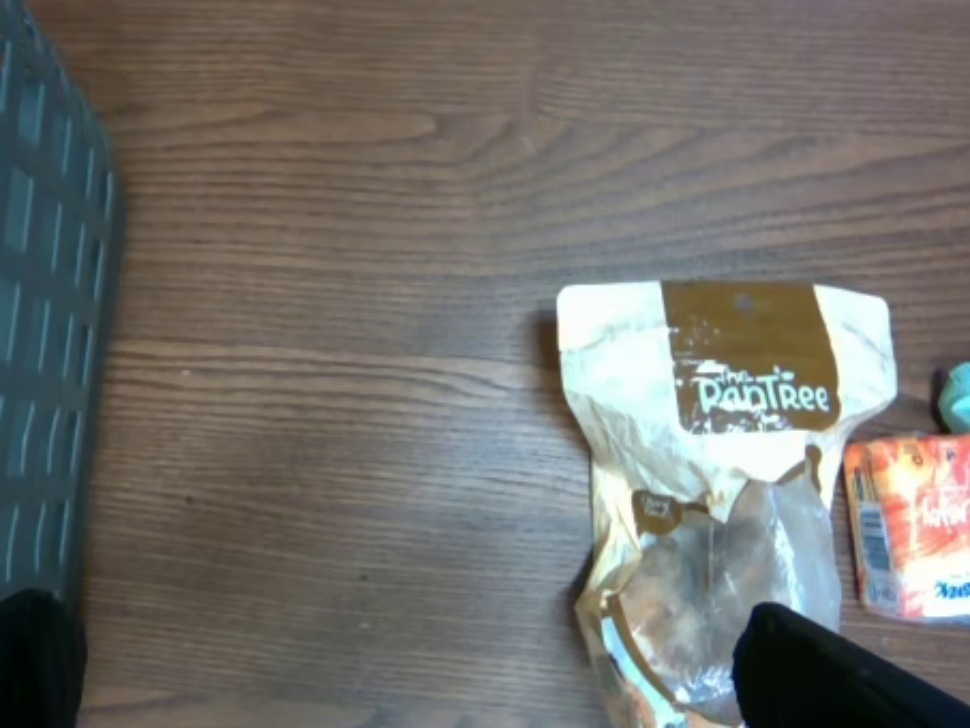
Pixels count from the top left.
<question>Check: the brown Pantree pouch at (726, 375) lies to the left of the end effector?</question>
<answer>nope</answer>
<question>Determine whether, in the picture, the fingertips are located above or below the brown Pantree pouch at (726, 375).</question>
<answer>below</answer>
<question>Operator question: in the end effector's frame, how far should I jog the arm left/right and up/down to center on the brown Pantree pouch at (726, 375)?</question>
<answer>right: 5.0 in, down: 1.7 in</answer>
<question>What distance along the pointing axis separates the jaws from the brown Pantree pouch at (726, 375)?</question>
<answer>7.0 in</answer>
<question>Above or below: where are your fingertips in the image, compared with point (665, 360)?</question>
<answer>below</answer>
